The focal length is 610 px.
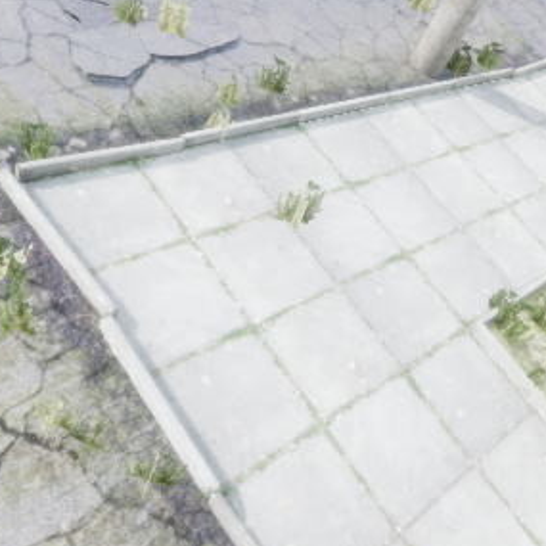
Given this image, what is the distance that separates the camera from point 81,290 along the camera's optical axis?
5.02 meters

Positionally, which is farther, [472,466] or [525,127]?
[525,127]

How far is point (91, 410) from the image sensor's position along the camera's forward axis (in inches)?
178

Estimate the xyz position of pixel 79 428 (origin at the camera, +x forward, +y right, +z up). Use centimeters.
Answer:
(443, -126, -105)

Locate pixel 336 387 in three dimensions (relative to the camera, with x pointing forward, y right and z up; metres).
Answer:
(5.16, 0.56, -0.97)

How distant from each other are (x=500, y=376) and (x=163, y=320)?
3221mm

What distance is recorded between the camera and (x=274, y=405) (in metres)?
4.92

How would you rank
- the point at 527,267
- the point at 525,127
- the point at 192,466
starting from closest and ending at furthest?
1. the point at 192,466
2. the point at 527,267
3. the point at 525,127

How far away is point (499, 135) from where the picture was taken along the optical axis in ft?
27.3

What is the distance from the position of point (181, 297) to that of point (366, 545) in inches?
95.4

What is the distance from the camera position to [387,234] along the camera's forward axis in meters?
6.44

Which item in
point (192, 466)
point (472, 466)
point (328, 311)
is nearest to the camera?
point (192, 466)

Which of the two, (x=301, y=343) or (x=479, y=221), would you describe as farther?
(x=479, y=221)

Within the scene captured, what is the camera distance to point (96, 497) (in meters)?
4.20

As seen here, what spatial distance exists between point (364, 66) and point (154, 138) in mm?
3464

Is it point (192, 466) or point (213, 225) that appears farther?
point (213, 225)

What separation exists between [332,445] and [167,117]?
12.0 feet

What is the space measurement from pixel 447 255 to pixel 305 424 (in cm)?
272

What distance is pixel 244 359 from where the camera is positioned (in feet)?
16.7

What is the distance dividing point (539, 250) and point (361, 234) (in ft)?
8.09

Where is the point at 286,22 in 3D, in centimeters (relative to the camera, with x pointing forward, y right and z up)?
(822, 23, 335)

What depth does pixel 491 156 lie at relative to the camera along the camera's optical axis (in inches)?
313

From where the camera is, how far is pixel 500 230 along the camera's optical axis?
7084 millimetres
